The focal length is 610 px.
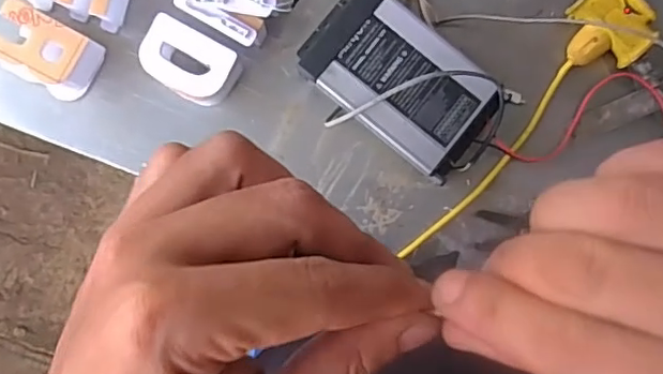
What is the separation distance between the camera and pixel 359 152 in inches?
24.20

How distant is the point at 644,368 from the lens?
0.140 m

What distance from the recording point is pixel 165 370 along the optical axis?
149mm

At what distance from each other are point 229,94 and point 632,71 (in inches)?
16.09

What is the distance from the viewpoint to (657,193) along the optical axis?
14.6 cm

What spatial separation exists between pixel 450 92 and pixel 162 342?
46.1 centimetres

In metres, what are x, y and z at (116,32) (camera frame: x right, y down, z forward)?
(-0.213, -0.155, 0.625)

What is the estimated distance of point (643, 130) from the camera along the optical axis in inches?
24.01

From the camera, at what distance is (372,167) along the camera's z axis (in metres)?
0.616

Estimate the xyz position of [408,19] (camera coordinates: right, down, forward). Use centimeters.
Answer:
(7.6, -16.1, 57.8)

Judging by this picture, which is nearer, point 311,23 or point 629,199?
point 629,199

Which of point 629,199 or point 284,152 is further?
point 284,152

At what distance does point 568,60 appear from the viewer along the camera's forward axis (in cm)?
60.5

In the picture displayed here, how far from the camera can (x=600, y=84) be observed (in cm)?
60.4

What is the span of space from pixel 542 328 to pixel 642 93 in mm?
534

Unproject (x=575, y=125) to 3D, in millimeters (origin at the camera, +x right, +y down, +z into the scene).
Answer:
(255, -64, 613)

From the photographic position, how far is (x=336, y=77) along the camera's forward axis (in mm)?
569

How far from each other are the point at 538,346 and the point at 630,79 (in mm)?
530
